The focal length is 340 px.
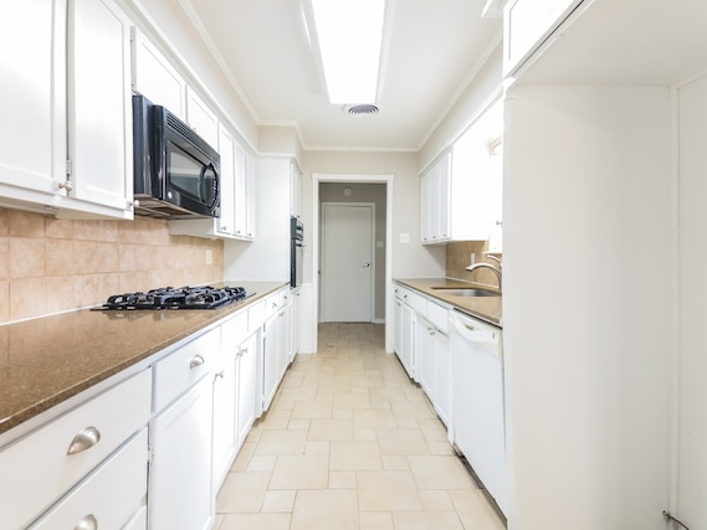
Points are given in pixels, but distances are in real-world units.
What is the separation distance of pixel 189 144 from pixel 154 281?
2.76ft

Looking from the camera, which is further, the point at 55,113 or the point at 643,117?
the point at 643,117

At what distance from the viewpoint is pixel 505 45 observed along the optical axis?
4.40 ft

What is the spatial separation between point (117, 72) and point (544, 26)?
4.90 ft

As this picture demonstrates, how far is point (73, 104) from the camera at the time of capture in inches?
41.5

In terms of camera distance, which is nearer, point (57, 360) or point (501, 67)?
point (57, 360)

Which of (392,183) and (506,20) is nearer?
(506,20)

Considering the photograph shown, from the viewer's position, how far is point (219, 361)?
1474 mm

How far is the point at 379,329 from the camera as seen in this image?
539 centimetres

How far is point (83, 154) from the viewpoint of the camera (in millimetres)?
1096

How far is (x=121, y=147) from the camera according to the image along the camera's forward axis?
129 cm

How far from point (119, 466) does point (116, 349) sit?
10.6 inches

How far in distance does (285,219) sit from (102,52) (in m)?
2.27

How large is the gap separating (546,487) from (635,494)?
12.6 inches

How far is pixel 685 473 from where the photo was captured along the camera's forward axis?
1.22 metres

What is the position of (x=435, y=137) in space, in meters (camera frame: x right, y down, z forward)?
(0.84, -1.31, 3.49)

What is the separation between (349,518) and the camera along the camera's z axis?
1.50 meters

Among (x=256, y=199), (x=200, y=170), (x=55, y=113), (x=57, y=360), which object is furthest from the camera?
(x=256, y=199)

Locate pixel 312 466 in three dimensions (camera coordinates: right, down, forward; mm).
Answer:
(-224, 1098, 1858)

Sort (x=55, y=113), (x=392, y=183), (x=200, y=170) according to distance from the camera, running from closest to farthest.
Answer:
(x=55, y=113) → (x=200, y=170) → (x=392, y=183)

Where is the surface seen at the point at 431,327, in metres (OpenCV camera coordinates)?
(0.58, 0.46, 2.55)

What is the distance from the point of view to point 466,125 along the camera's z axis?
2568 millimetres

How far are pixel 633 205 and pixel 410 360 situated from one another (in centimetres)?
227
